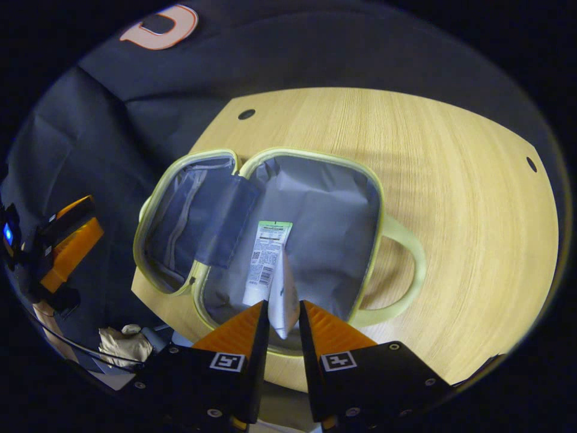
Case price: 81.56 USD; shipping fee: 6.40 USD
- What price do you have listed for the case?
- The case is listed at 81.56 USD.
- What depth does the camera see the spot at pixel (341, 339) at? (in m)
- 0.086 m
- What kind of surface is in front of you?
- It is a light wood-grain tabletop with dark fabric around it.
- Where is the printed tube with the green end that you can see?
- Inside the open case
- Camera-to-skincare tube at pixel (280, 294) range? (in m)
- 0.119 m
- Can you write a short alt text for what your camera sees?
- A robot gripper with orange and black fingers reaches a white tube into an open grey-lined case with yellow-green trim.
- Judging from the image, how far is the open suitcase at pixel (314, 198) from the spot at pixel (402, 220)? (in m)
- 0.144 m
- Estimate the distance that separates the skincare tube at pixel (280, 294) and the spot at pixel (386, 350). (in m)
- 0.079 m
